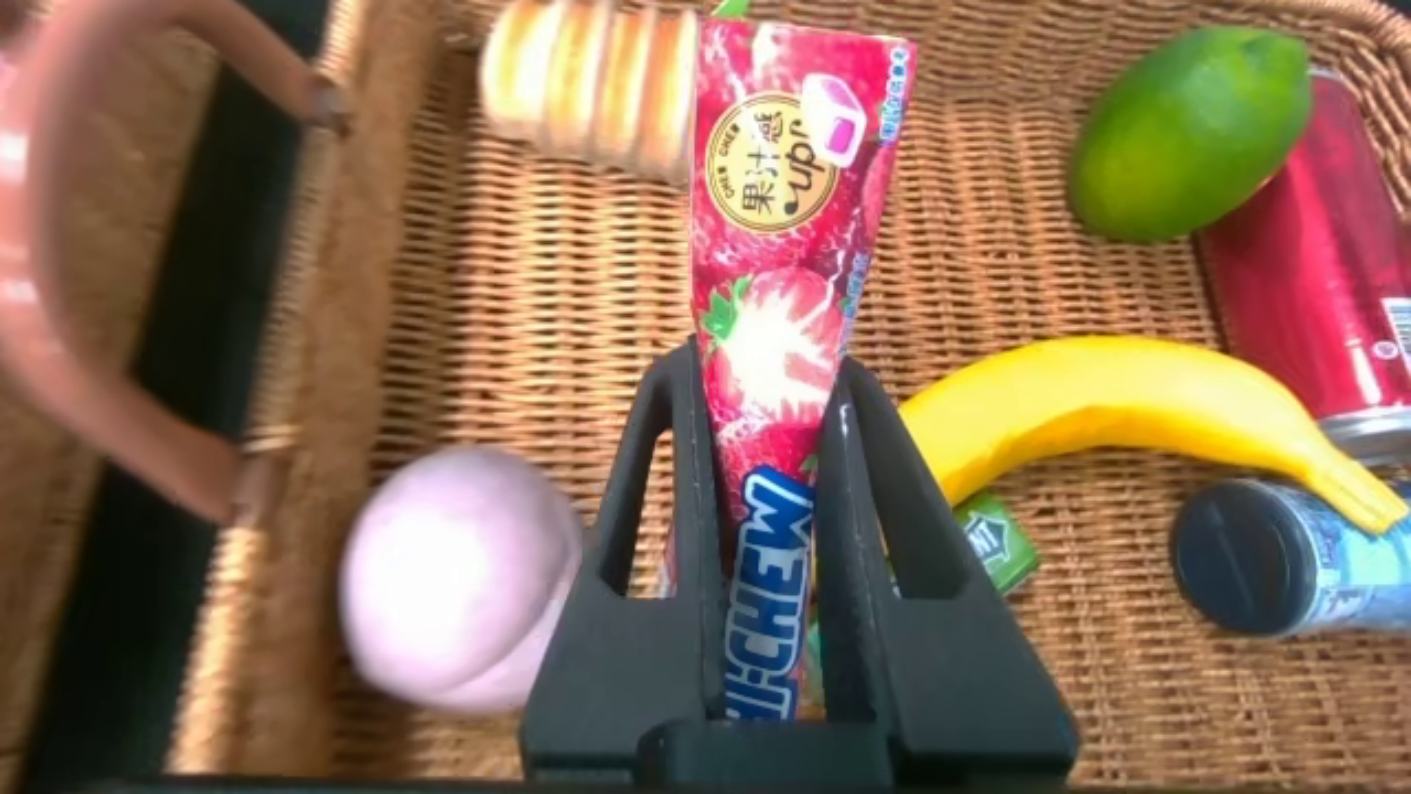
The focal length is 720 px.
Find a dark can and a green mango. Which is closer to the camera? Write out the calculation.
Dark can: at (1293, 559), depth ≈ 20.8 cm
Green mango: at (1193, 129), depth ≈ 23.8 cm
Depths: 20.8 < 23.8
Closer: dark can
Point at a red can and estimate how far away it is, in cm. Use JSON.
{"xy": [1323, 279], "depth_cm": 24.9}
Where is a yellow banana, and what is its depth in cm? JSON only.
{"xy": [1125, 409], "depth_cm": 22.6}
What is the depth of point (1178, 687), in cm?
23.7
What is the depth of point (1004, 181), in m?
0.303
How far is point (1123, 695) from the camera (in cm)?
23.3
